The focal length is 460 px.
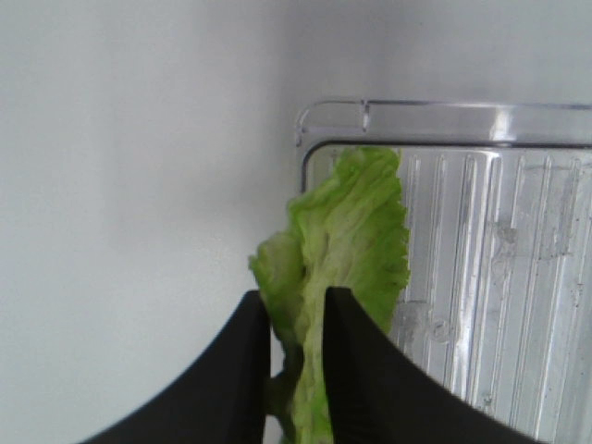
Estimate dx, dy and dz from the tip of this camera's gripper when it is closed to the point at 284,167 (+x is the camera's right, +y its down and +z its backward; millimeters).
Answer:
(-4, -45, -63)

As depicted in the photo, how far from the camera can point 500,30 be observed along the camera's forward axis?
179 millimetres

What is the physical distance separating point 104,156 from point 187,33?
57 mm

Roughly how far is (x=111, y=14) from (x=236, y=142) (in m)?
0.06

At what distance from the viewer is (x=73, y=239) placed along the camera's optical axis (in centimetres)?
18.3

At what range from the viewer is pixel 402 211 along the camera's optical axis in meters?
0.18

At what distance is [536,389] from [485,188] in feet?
0.33

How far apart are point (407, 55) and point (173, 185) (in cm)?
10.5

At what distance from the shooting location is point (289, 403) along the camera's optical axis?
0.361 ft

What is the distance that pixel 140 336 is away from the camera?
0.635ft

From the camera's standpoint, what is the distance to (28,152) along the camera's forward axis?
176mm

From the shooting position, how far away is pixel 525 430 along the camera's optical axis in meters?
0.21

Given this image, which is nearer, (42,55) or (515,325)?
(42,55)

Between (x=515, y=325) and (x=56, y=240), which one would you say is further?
(x=515, y=325)

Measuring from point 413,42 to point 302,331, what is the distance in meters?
0.12

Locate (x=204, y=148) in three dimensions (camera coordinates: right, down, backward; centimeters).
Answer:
(-3.5, -2.1, -18.0)

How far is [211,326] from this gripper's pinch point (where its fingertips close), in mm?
85

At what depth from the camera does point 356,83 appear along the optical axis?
0.588ft

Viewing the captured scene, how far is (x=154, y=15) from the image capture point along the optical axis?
0.17 meters

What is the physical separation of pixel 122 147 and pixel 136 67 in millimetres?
31

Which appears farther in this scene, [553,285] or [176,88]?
[553,285]

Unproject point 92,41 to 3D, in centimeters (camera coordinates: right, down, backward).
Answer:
(-7.4, -5.9, -17.0)

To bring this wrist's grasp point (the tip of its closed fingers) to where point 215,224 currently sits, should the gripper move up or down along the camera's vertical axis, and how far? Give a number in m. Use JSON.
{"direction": "up", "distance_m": 0.022}

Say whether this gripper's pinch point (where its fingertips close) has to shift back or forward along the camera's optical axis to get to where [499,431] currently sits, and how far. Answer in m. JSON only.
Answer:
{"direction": "back", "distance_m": 0.060}

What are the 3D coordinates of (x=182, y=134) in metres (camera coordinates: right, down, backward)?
(-0.044, -0.026, -0.178)
